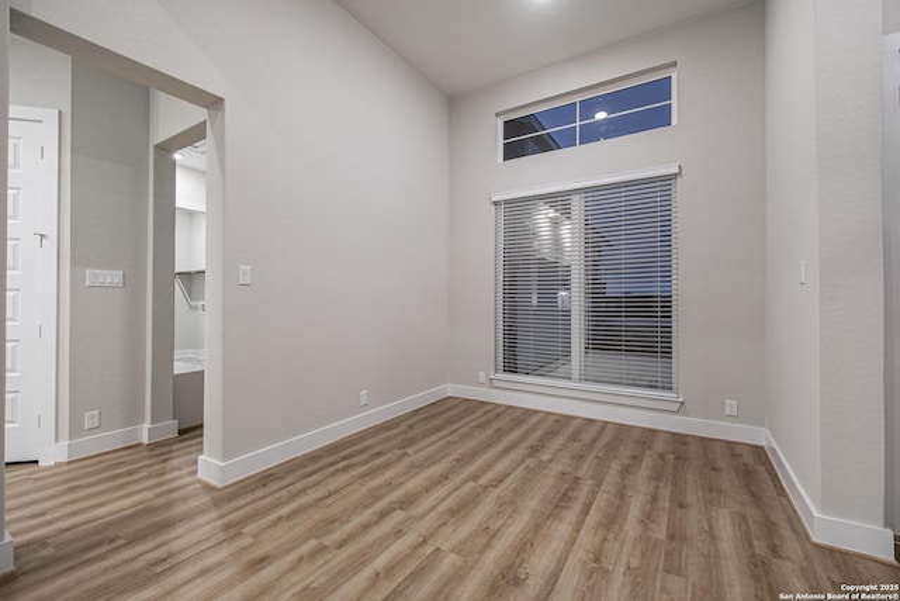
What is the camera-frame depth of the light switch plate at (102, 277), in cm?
289.2
